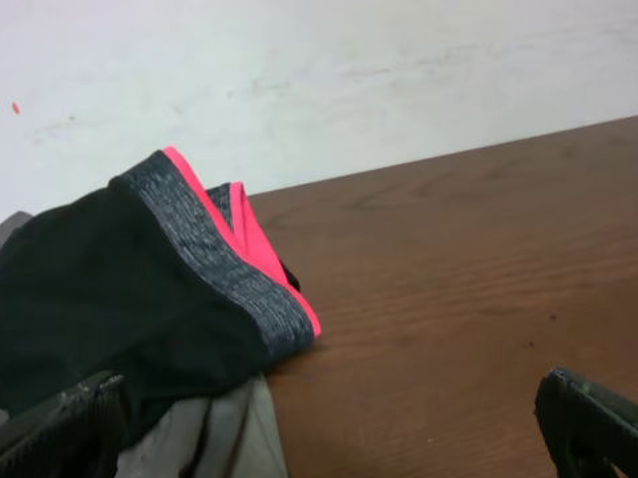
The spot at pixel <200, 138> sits 57 cm from the camera.
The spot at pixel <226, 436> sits 24 cm from the camera.
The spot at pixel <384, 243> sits 47 cm from the camera.
